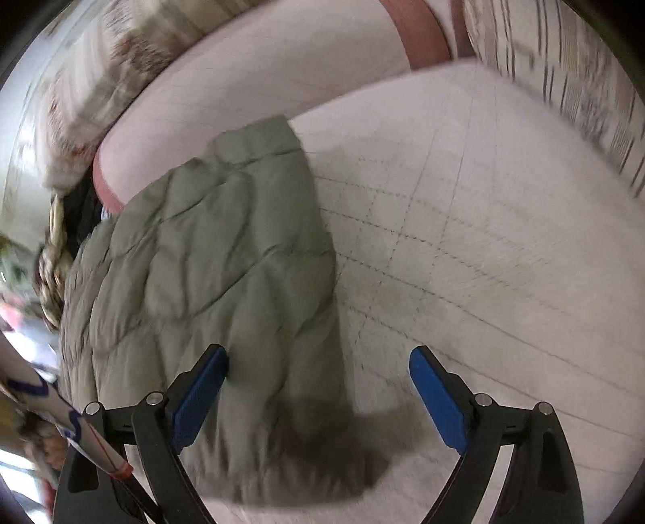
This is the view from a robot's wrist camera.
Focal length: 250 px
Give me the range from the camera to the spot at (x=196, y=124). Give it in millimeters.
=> about 325 millimeters
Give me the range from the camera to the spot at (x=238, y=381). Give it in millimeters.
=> about 108 millimeters
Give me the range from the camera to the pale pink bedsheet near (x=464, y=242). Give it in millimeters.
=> about 165 millimeters
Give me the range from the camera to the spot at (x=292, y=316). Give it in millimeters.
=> about 124 millimeters
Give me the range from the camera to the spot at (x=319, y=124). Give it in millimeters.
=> about 302 millimeters
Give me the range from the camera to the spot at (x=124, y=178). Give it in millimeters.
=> about 366 millimeters
